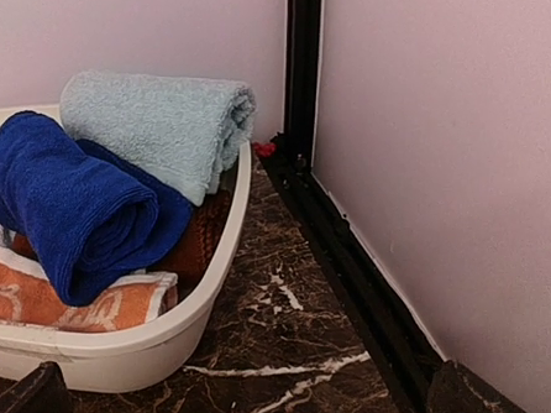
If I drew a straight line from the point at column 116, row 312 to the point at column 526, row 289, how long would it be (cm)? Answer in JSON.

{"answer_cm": 22.8}

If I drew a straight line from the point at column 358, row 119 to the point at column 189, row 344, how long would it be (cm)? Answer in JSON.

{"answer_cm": 27.2}

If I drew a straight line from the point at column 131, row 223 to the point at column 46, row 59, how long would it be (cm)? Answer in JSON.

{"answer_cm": 28.7}

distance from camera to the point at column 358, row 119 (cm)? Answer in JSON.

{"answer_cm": 39.8}

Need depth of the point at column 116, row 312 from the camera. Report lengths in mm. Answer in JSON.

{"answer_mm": 191}

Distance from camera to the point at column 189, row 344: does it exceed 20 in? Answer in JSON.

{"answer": false}

